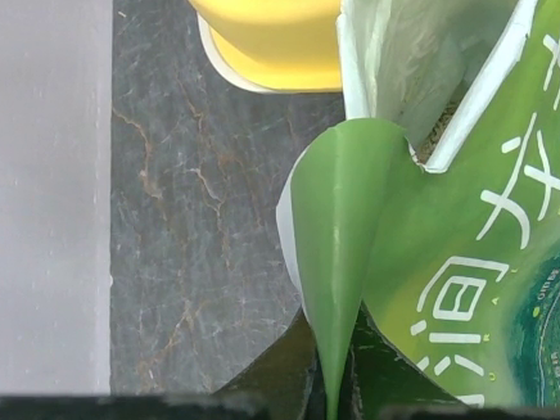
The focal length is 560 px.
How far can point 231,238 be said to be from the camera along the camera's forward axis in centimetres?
47.5

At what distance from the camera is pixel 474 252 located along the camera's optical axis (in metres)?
0.17

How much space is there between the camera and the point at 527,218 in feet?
0.58

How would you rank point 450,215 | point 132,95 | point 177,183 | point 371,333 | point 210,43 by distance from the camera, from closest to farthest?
1. point 371,333
2. point 450,215
3. point 210,43
4. point 177,183
5. point 132,95

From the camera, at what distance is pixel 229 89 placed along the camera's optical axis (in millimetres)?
481

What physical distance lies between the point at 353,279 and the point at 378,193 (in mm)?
17

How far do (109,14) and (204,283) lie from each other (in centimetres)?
28.0

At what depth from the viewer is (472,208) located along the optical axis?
0.16 meters

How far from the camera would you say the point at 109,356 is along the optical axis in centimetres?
55.2

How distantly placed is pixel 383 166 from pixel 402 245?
4.6 centimetres

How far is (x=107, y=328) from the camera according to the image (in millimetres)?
555

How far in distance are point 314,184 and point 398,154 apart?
0.092 feet

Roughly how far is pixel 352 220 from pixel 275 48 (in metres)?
0.23

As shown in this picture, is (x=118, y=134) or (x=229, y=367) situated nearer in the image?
(x=229, y=367)

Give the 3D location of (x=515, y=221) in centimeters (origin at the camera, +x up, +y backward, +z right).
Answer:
(-0.4, -17.4, 7.7)

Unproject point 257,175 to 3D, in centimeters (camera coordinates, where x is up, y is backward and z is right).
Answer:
(2.8, -46.3, -1.7)

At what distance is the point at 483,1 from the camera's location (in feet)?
0.69

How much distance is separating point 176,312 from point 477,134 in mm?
405

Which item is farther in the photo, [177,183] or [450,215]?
[177,183]

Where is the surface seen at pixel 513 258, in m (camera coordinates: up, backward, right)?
(-0.017, -0.186, 0.082)

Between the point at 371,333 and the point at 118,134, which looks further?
the point at 118,134

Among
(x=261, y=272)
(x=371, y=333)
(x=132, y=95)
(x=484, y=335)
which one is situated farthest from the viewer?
(x=132, y=95)

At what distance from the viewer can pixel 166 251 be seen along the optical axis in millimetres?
515
